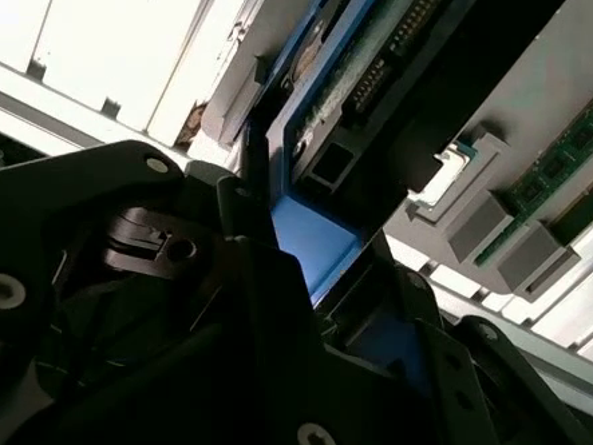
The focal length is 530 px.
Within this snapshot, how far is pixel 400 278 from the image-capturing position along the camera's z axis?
0.13 m

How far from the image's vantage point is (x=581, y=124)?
0.857 ft

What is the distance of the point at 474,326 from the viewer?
0.12m

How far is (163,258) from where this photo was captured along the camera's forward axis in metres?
0.10

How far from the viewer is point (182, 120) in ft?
0.88

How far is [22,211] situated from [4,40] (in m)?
0.21

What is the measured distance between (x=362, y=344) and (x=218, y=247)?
0.141 ft

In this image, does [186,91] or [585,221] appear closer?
[186,91]

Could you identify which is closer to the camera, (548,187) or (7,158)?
(548,187)

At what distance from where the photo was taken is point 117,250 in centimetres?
10.1

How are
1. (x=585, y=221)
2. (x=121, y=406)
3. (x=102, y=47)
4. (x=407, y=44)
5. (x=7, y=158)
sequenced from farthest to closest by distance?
1. (x=7, y=158)
2. (x=585, y=221)
3. (x=102, y=47)
4. (x=407, y=44)
5. (x=121, y=406)

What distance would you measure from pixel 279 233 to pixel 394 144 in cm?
3.2

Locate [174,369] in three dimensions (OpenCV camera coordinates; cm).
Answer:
(-1.7, 2.1, 7.3)

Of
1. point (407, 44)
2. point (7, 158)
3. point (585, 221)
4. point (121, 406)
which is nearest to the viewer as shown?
point (121, 406)

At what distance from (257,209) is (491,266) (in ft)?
0.75

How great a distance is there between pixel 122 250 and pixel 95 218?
13 mm

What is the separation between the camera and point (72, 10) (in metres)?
0.24

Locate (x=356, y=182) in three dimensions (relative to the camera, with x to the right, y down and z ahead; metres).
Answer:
(0.013, -0.009, 0.116)

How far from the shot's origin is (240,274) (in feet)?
0.29

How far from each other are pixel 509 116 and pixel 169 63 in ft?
0.55

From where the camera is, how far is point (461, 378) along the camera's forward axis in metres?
0.10

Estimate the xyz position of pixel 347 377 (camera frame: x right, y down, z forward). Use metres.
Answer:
(0.008, 0.026, 0.088)

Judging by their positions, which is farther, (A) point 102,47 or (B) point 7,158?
(B) point 7,158
